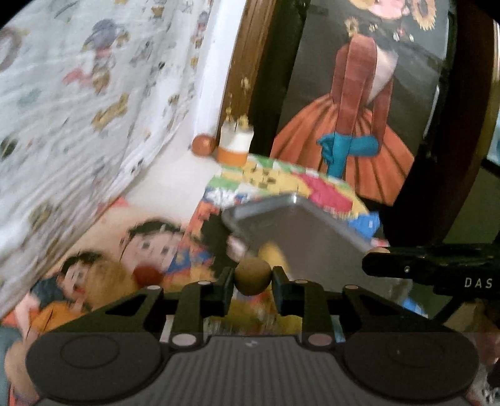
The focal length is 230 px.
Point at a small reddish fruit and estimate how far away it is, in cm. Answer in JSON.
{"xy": [203, 145], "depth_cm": 58.1}
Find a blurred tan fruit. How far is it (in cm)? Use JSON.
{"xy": [106, 284], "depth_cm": 16.5}
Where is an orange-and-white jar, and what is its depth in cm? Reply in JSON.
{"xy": [234, 144], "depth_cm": 54.7}
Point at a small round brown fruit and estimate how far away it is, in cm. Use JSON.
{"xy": [252, 276], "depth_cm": 13.5}
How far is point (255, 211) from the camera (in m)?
0.413
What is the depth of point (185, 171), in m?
0.502
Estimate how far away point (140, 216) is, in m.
0.328
